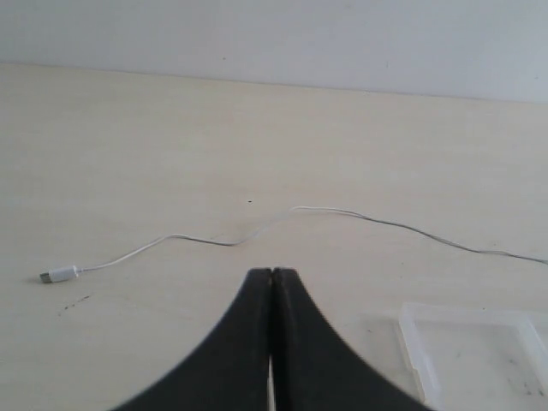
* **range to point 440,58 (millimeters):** 672
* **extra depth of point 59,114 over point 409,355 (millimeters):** 241
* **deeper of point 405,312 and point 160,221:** point 160,221
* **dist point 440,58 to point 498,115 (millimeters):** 126
